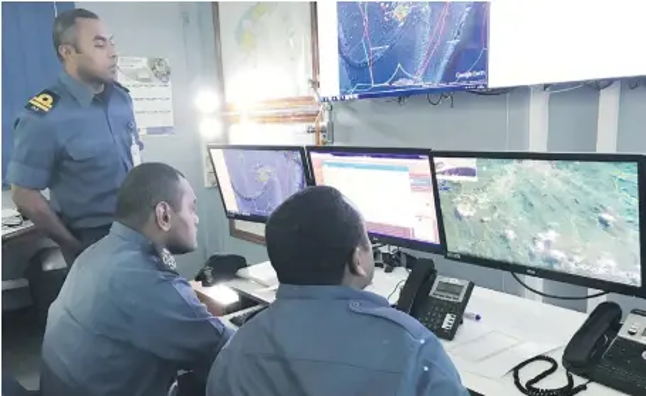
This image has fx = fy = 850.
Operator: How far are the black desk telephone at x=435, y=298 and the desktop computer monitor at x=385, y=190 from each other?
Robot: 0.39 m
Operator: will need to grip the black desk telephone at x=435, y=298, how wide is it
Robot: 0.21 m
